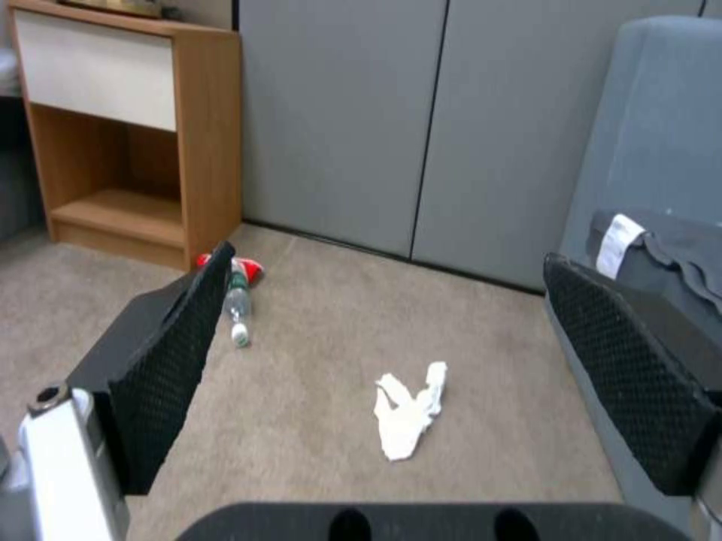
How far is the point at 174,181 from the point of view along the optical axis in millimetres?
1187

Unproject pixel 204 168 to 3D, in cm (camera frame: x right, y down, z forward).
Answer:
(-40.1, -20.0, 92.7)

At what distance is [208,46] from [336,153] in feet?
1.29

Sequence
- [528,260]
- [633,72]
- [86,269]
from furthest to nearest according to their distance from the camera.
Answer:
[528,260] > [86,269] > [633,72]

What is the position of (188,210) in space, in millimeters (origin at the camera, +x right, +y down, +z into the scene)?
(-421, -115, 885)

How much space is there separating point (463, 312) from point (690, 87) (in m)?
0.58

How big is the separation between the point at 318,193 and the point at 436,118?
15.35 inches

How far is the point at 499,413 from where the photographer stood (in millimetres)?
707

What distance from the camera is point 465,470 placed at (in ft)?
1.97

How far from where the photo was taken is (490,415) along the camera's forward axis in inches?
27.58

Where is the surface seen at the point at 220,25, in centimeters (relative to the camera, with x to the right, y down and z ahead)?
(-40.3, -53.2, 103.7)

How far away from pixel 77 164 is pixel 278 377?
31.02 inches

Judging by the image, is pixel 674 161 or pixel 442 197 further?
pixel 442 197

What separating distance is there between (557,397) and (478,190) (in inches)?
18.66

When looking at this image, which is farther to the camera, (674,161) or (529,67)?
(529,67)

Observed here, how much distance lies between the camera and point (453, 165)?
1038mm

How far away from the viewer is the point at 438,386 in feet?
2.28

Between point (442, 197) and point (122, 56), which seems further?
point (442, 197)

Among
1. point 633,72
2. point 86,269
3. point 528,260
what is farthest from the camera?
point 528,260

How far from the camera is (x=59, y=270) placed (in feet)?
2.89

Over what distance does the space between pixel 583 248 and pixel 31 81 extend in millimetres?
1311

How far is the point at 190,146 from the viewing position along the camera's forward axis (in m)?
0.86

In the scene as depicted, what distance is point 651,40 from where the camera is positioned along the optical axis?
0.71 metres
